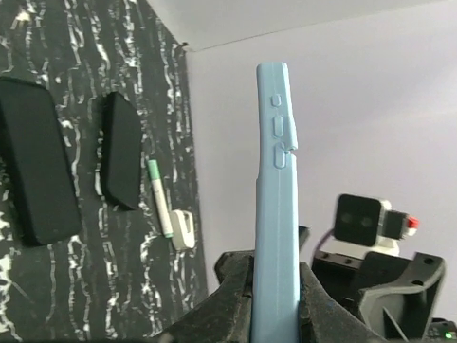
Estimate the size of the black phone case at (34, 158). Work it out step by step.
Actual span ≈ 15.0 cm
Opposite edges: (12, 78), (57, 240)
Span in pixels = sqrt((57 - 12)^2 + (240 - 78)^2) = 168 px
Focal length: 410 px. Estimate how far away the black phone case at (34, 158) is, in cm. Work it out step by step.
Depth = focal length * actual span / span in pixels = 410 * 15.0 / 168 = 36.6 cm
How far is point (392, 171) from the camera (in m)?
0.811
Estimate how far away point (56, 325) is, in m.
0.387
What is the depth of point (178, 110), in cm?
79.0
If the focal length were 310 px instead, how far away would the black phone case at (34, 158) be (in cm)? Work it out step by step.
Depth = focal length * actual span / span in pixels = 310 * 15.0 / 168 = 27.7 cm
